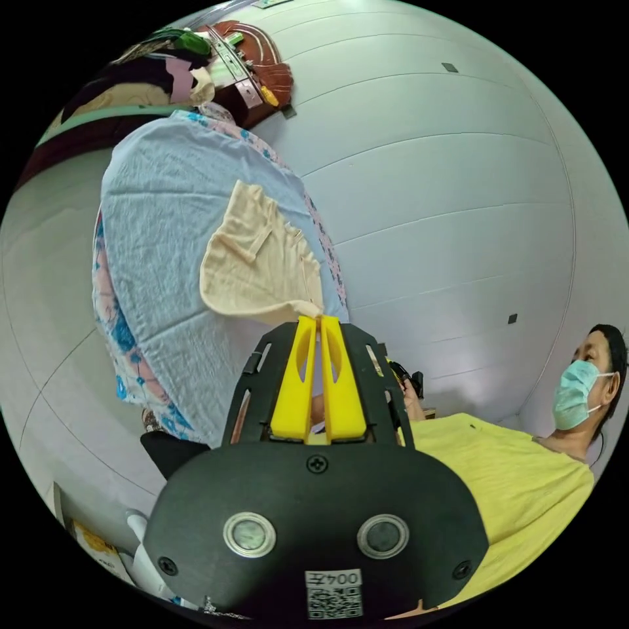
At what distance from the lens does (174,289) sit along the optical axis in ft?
0.958

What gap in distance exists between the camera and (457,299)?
4.563ft

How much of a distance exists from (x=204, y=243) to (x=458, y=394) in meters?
3.085

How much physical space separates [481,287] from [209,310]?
1.945 meters

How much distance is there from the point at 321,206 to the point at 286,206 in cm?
59.7

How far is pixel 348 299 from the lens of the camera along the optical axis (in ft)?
5.476

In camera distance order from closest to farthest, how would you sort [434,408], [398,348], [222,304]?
[222,304], [398,348], [434,408]

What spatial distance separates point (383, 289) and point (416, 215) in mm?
678

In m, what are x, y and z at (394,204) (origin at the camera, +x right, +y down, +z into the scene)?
(0.562, -0.847, 1.134)

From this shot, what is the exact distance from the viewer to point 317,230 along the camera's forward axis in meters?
1.138

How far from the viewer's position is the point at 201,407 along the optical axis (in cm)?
29.1

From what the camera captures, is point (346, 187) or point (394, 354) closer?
point (346, 187)

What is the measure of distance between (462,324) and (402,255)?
96.0 cm

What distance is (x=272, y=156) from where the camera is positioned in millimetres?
760

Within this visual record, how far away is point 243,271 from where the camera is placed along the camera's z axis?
1.555 ft

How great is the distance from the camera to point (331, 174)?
3.655 feet

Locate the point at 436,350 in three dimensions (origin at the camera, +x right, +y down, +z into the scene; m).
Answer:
(1.293, 0.333, 1.759)

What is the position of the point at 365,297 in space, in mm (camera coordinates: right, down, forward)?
(432, -204, 1629)

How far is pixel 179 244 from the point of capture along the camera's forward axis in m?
0.309

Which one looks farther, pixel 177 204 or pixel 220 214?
pixel 220 214

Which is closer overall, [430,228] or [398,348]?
[430,228]

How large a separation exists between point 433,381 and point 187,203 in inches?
105.93

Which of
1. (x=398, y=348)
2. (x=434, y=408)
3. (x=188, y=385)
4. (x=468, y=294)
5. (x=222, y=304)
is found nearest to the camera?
(x=188, y=385)
